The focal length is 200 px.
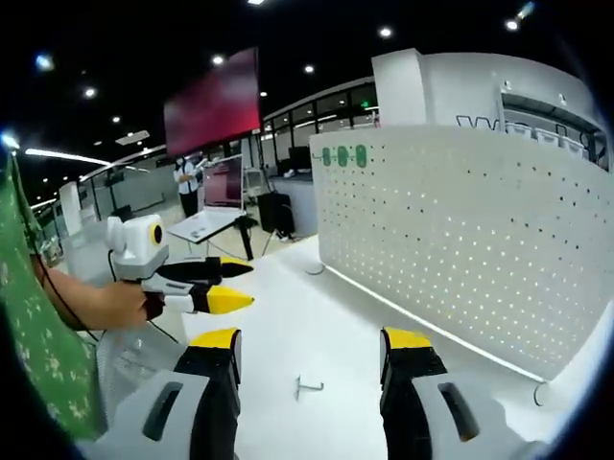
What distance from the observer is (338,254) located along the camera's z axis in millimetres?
523

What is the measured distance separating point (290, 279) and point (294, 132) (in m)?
5.058

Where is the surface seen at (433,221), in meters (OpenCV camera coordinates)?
(0.197, -0.025, 0.283)

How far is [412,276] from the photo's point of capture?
350 millimetres

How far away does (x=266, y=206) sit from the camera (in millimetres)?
2783

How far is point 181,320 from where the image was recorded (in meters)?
0.405

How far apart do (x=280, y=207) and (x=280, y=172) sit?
63.5 centimetres

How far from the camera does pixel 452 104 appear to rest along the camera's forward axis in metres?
1.643

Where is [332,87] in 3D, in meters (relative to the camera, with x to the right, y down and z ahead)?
(0.453, -3.093, 3.342)

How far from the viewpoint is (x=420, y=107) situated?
1.805 m

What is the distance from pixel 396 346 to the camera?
0.240 ft

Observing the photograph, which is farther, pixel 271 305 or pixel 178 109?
pixel 178 109

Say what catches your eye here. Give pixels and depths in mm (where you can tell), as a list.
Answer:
- small pale hook (309, 387): 260 mm
- table (288, 322): 408 mm
- plate (470, 241): 235 mm
- red screen (211, 114): 603 mm
- green patterned sleeve (38, 365)

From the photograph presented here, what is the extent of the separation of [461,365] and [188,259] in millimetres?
482

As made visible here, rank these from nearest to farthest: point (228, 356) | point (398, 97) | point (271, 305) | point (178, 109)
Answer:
point (228, 356), point (271, 305), point (178, 109), point (398, 97)

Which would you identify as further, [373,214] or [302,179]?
[302,179]

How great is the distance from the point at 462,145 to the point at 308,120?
486.1cm

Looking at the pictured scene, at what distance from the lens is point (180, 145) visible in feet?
2.347
